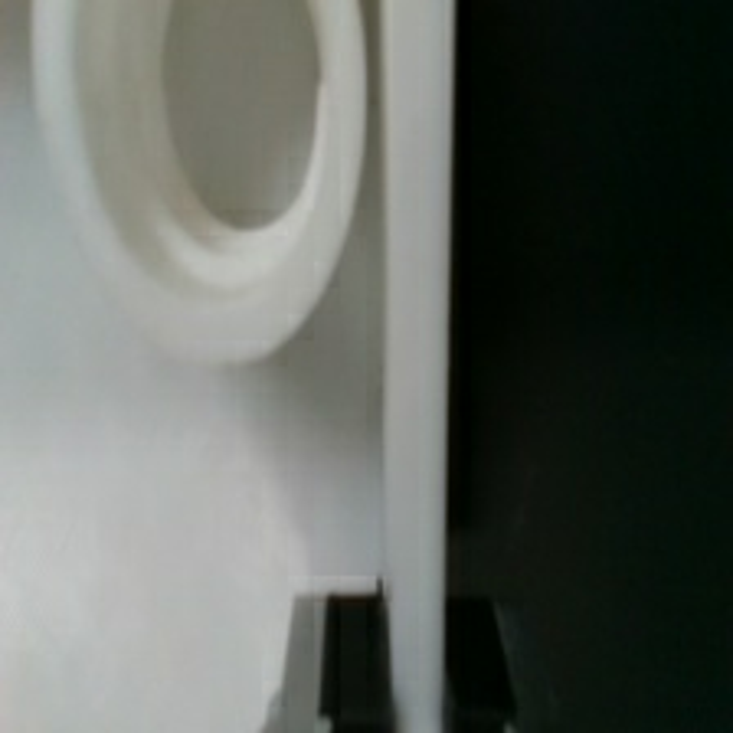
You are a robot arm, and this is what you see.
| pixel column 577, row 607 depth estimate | 11.4 cm |
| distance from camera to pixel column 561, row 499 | 10.9 cm |
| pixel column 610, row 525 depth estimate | 11.1 cm |
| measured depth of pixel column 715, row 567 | 11.2 cm |
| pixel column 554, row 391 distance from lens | 10.5 cm |
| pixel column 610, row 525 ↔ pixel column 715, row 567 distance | 2.4 cm |
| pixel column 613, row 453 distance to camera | 10.8 cm |
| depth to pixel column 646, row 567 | 11.2 cm |
